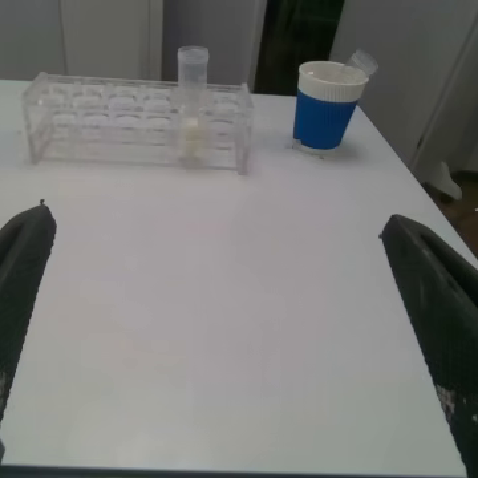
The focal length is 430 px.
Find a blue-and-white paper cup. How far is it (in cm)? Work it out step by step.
Location: (332, 81)
Endpoints: (302, 145), (338, 62)
Apparent size = √((338 − 302)² + (145 − 62)²) = 90 px
Real size ≈ 10.3 cm
Distance = focal length × real size / apparent size = 430 × 10.3 / 90 = 49.2 cm
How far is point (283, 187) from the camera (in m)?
0.46
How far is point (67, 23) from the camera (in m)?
1.25
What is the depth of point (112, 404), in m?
0.27
